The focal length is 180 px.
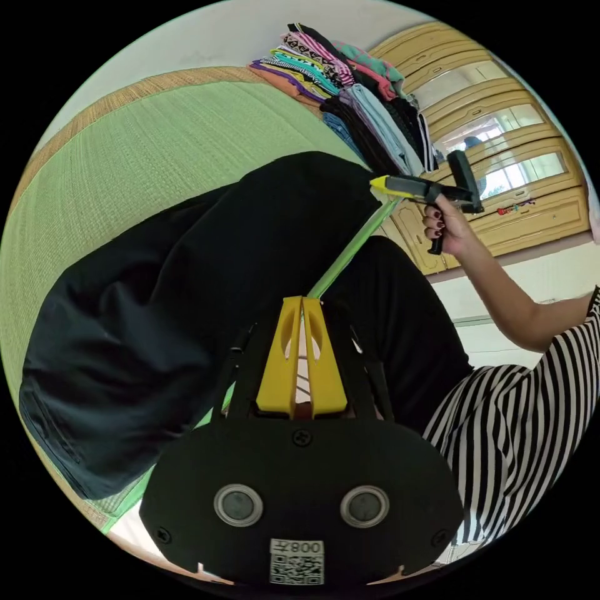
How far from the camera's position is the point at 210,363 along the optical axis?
6.73 inches

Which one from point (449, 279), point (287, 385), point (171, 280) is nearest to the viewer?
point (287, 385)

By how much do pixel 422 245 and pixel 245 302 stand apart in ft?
5.926

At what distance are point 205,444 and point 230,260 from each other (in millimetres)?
189

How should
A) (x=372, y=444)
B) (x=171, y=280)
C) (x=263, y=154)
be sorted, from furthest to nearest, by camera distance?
(x=263, y=154) > (x=171, y=280) > (x=372, y=444)

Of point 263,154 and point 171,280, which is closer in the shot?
point 171,280

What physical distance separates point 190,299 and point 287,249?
0.453 ft

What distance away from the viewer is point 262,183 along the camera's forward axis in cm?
22.2

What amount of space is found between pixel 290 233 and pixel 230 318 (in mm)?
142

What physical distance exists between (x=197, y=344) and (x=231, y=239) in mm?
128

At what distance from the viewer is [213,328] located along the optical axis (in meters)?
0.178

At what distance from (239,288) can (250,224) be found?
0.287ft

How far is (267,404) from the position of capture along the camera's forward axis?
62 millimetres

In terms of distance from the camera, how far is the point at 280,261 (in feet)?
0.741

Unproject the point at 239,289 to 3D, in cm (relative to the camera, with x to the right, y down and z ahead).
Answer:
(-7.7, -1.8, 19.6)

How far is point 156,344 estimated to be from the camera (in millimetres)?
142

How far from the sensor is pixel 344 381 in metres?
0.071

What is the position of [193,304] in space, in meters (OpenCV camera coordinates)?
(-0.121, -0.001, 0.169)

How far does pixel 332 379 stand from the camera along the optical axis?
2.82 inches

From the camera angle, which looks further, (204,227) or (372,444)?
(204,227)

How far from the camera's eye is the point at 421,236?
1.355m

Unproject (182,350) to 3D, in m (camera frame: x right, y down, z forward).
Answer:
(-0.130, 0.048, 0.156)

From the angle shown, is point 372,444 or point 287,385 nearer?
point 372,444
